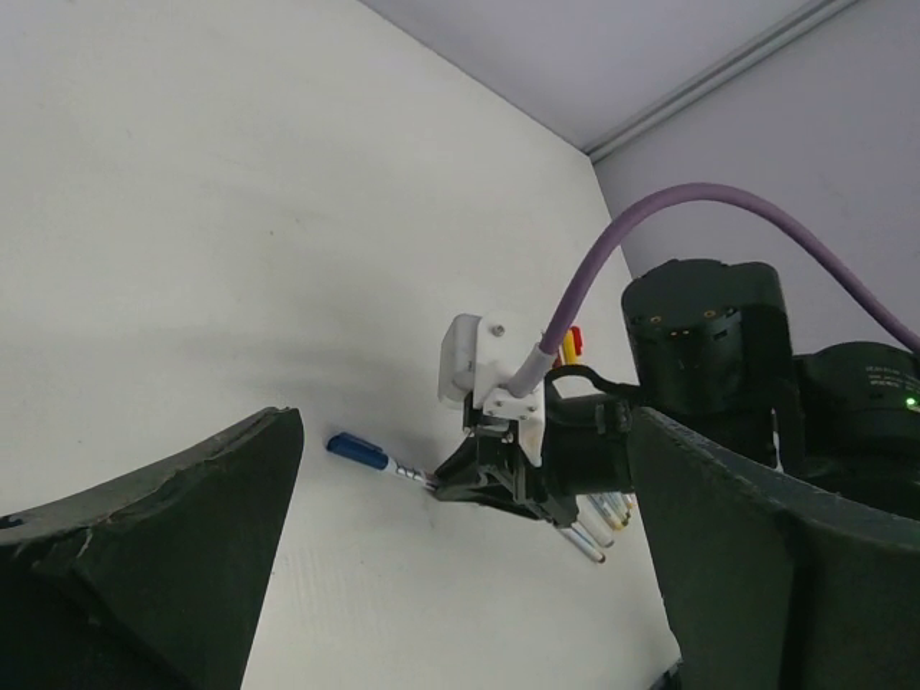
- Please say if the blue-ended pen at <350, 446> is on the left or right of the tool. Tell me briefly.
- I'm going with left.
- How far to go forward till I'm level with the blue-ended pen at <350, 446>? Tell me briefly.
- About 9.7 centimetres, forward only.
